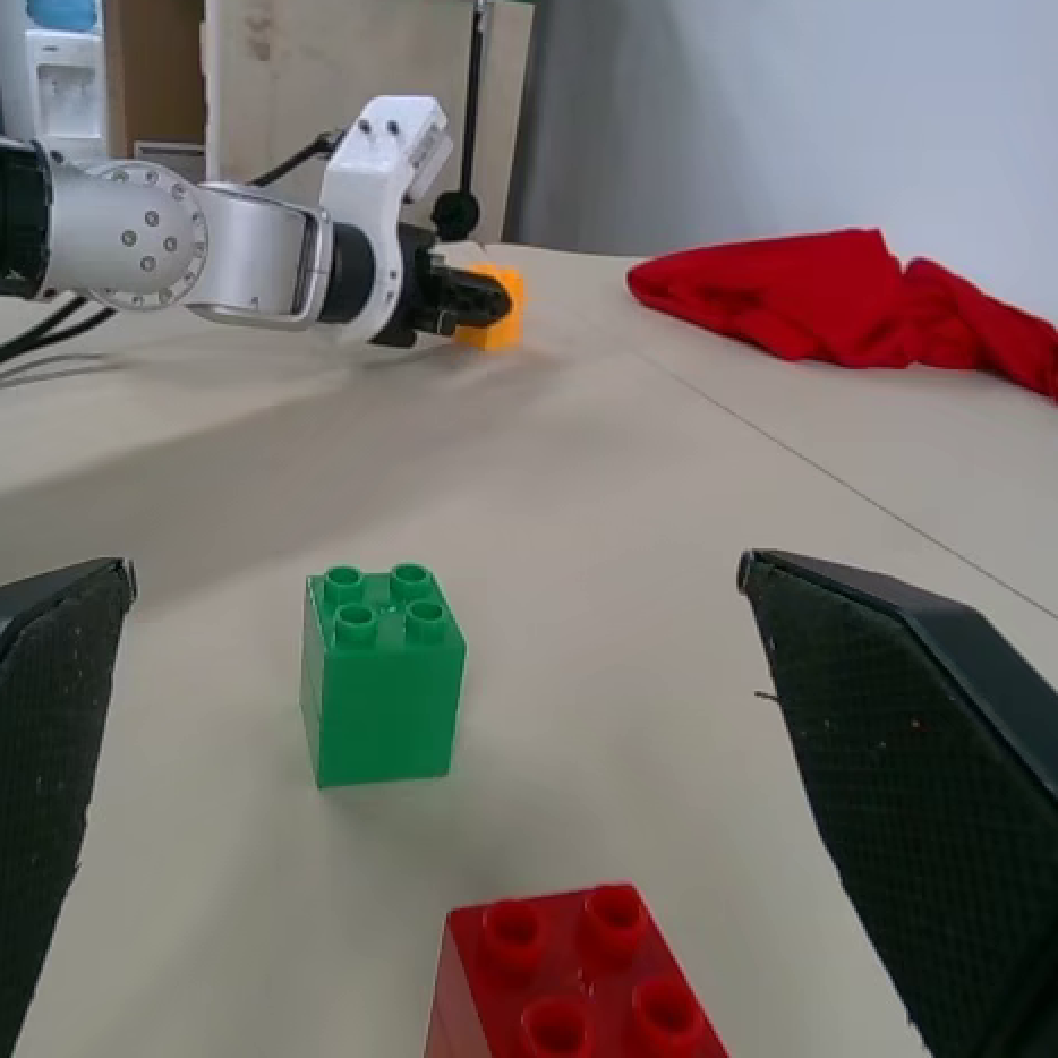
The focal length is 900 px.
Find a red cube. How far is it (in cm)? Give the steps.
Position in the image: (553, 977)
Endpoints: (438, 971), (680, 971)
Apparent size = 680 − 438 = 242 px
Real size ≈ 3.6 cm
Depth = focal length × real size ÷ apparent size = 900 × 3.6 ÷ 242 = 13.4 cm
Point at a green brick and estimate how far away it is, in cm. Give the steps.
Position in the image: (381, 633)
Endpoints: (384, 574), (384, 780)
Apparent size = 780 − 574 = 206 px
Real size ≈ 4.8 cm
Depth = focal length × real size ÷ apparent size = 900 × 4.8 ÷ 206 = 21.0 cm
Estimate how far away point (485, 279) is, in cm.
48.1
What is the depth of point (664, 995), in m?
0.12
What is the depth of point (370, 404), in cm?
42.2
